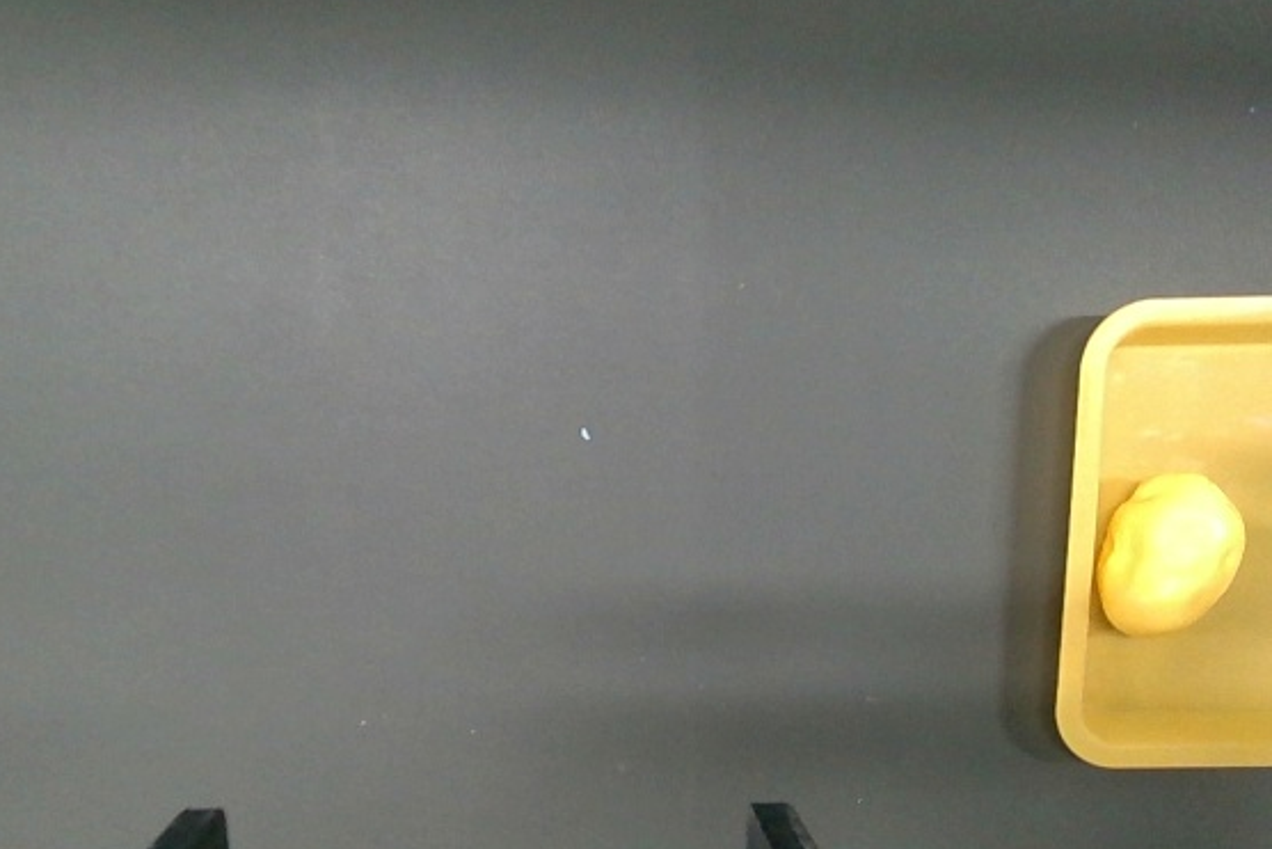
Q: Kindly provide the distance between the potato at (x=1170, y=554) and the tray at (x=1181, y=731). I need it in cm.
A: Around 13.0 centimeters.
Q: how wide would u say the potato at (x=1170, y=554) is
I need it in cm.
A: Just about 8.7 centimeters.
